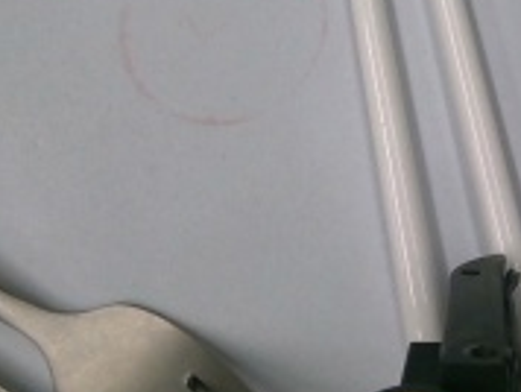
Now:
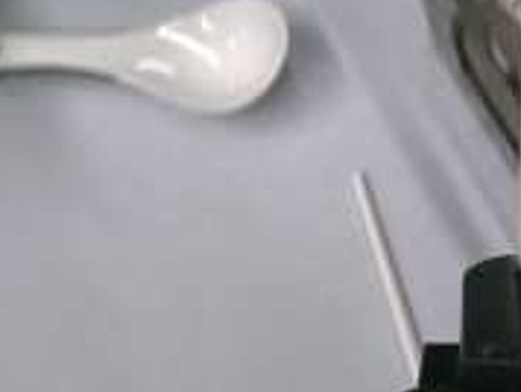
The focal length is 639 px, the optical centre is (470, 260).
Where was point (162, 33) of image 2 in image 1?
out of view
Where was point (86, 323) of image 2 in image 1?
out of view
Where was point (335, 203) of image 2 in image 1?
out of view
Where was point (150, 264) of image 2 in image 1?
out of view
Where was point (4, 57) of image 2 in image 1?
out of view
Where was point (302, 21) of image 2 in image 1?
out of view
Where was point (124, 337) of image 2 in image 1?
out of view
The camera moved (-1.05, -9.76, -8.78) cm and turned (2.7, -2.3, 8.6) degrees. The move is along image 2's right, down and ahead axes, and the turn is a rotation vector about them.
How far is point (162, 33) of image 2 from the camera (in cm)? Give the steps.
In image 1: out of view, so can't triangulate
Depth ≈ 23.4 cm
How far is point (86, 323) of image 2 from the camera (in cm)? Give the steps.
In image 1: out of view, so can't triangulate
Depth ≈ 22.4 cm
